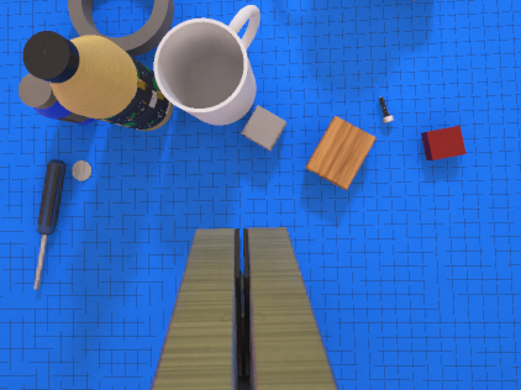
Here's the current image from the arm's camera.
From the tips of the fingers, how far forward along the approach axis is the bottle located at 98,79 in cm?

22.1cm or so.

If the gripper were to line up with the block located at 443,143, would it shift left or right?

Right, that's it.

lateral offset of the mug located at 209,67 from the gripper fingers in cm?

3.0cm left, approximately.

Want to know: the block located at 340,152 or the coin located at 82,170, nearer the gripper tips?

Go with the block.

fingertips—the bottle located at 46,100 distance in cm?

Looks like 33.5cm.

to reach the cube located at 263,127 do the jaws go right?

yes

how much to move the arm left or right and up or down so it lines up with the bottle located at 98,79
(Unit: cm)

About 9.6cm left and 0.6cm up.

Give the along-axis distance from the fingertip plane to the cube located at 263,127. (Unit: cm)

Around 32.0cm to go.

